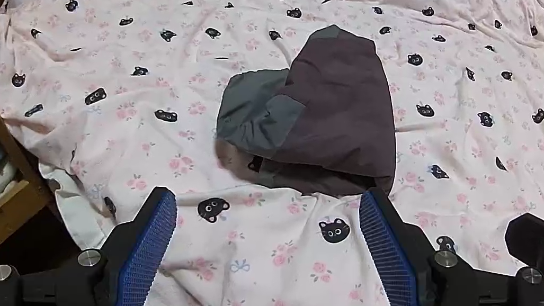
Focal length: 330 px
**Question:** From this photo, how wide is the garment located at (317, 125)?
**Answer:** About 8.2 inches, judging by the image.

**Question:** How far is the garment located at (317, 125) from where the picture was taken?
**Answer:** Around 12.5 inches.

